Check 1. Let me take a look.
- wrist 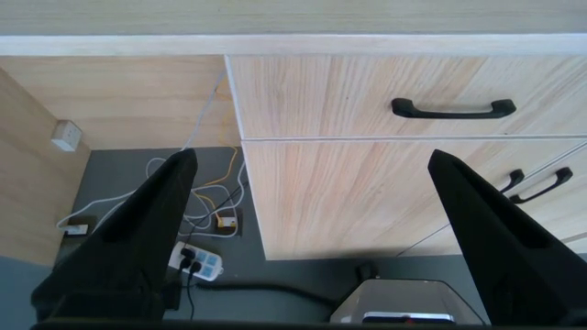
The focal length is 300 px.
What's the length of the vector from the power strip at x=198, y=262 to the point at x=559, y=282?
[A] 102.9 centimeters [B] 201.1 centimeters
A

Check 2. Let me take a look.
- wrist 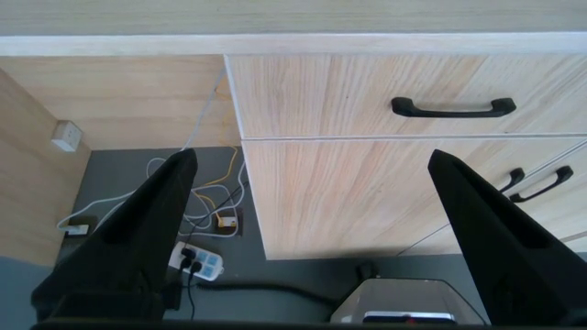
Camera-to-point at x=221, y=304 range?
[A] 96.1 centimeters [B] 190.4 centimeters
A

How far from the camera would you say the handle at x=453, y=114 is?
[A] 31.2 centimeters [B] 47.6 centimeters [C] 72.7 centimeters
A

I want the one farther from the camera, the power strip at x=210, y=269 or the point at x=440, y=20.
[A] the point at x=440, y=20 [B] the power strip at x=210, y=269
B

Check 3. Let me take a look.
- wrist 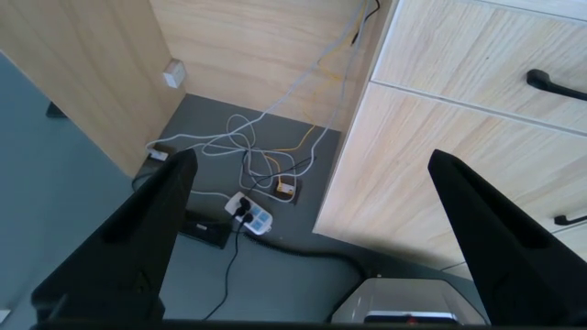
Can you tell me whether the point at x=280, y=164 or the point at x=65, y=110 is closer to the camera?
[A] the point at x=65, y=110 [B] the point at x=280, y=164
A

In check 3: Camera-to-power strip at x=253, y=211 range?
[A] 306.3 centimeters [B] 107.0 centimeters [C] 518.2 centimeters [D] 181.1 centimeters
B

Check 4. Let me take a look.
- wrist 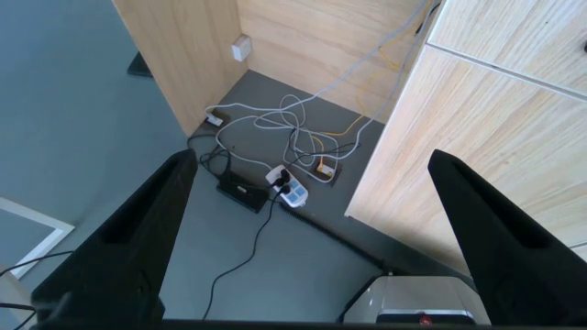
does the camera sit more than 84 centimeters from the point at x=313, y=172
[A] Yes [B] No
A

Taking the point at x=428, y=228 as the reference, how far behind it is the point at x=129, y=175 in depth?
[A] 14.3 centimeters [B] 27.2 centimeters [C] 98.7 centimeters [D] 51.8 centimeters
B

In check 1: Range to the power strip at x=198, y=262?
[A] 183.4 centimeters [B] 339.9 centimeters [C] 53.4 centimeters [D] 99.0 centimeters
D

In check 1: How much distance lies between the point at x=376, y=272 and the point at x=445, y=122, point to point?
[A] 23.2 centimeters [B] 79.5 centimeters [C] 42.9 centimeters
B

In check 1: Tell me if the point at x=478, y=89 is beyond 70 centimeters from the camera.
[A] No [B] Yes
A

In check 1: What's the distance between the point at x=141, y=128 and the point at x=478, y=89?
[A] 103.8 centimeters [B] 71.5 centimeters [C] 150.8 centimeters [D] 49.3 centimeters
A

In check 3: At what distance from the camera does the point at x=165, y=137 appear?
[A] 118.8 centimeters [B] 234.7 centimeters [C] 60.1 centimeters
A

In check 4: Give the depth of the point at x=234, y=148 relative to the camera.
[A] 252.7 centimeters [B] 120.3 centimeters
B

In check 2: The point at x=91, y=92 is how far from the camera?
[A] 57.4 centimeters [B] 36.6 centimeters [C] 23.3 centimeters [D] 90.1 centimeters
D

